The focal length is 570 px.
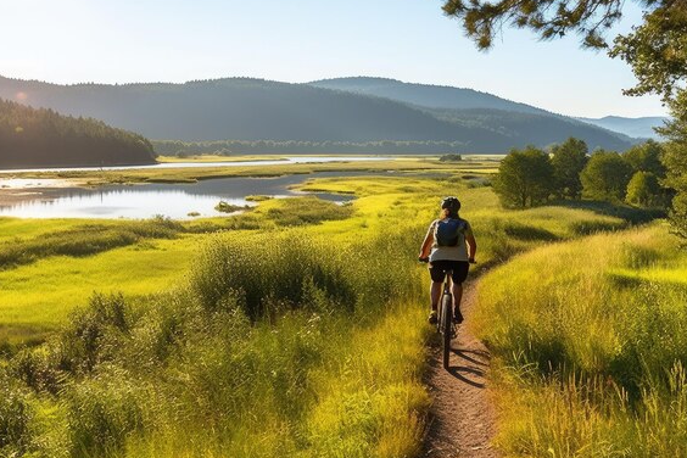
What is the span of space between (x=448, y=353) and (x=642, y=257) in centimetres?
1386

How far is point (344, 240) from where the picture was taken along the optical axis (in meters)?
39.6

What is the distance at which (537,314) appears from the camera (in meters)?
10.6

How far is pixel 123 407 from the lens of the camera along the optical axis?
26.9 feet

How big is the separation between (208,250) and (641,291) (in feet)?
39.2

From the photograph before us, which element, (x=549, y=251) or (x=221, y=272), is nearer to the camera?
(x=221, y=272)

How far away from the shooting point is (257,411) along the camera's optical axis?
7374 millimetres

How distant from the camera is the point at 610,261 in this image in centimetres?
1917

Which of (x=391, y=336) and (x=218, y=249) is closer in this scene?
(x=391, y=336)

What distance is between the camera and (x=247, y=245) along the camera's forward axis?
19.3 meters

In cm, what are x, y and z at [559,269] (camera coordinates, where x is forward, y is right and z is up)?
(1691, 637, -120)

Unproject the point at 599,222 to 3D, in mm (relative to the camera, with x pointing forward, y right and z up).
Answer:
(45061, 20068, 517)

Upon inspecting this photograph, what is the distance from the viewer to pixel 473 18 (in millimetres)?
10504

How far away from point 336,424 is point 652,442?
3156mm

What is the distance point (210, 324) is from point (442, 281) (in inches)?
193

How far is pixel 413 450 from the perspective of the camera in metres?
6.09

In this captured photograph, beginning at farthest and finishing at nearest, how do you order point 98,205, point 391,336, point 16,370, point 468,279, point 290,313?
point 98,205, point 468,279, point 16,370, point 290,313, point 391,336

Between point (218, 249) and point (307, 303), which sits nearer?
point (307, 303)

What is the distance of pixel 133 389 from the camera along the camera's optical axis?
8.59m

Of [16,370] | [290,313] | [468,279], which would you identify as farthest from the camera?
[468,279]

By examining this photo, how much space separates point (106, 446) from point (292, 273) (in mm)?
10057

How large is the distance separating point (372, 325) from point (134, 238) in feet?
126

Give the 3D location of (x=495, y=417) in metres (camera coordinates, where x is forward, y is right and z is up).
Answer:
(7.24, 1.92, -2.39)
